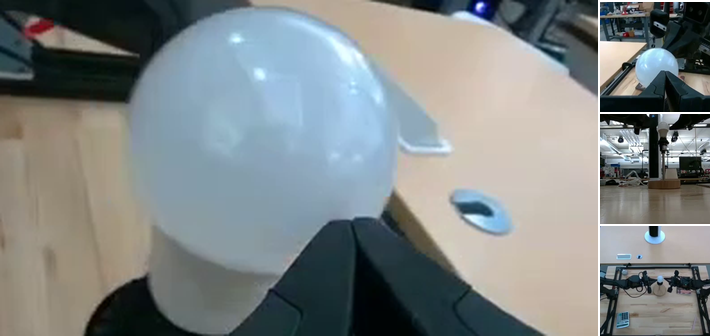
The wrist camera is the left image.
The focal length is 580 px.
(1) So how far away from us is the surface at x=255, y=161 in this picture? In centimeters, please. Roughly is fine. Tell me briefly.
Solution: Roughly 11 centimeters from the viewpoint.
(2) So how far away from us is the globe at x=256, y=156 in this picture? In centimeters, please. Roughly is fine. Tell me briefly.
Solution: Roughly 11 centimeters from the viewpoint.
(3) So how far away from us is the surface at x=223, y=67 in this picture? In centimeters, please. Roughly is fine. Tell me briefly.
Solution: Roughly 12 centimeters from the viewpoint.
(4) So how far away from us is the surface at x=471, y=320 in this picture? In centimeters, please. Roughly is fine. Tell me briefly.
Solution: Roughly 7 centimeters from the viewpoint.
